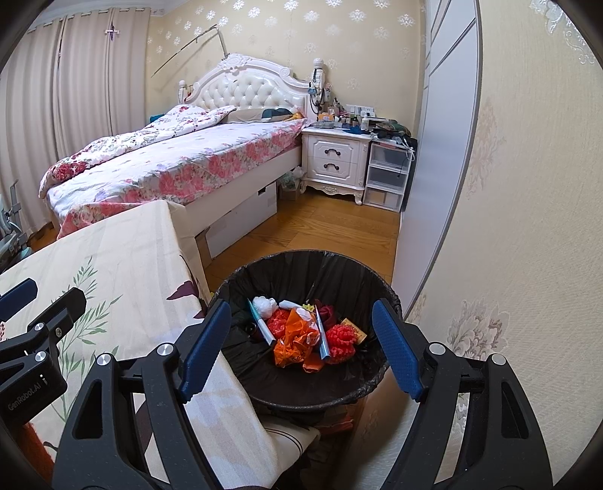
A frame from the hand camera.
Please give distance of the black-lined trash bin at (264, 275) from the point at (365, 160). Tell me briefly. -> Just about 151.1 cm.
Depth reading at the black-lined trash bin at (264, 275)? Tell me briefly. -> Depth: 40.7 cm.
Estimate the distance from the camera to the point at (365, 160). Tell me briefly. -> Depth: 163.7 cm.
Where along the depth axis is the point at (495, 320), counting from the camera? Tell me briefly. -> Close to 14.2 cm.
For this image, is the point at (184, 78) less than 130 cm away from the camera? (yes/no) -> no
